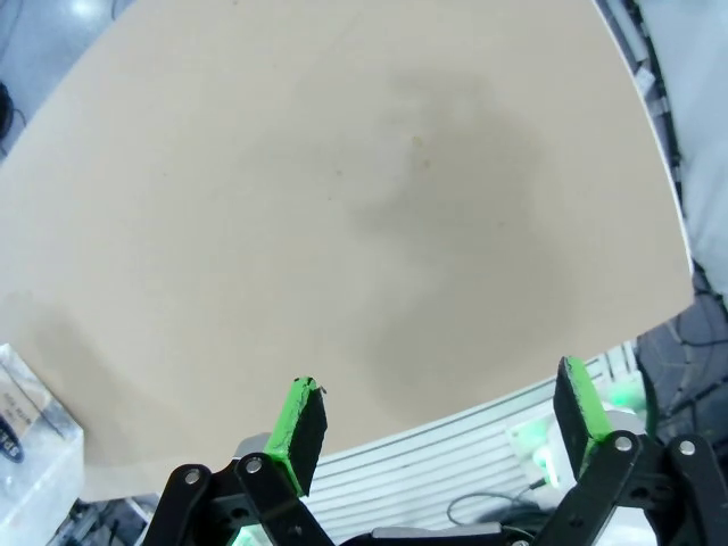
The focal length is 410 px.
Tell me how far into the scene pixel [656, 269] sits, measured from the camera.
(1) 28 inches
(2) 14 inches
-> 2
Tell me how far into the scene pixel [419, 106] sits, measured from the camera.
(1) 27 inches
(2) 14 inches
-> 2
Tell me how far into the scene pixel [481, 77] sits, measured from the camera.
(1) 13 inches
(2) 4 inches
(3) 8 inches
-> 1
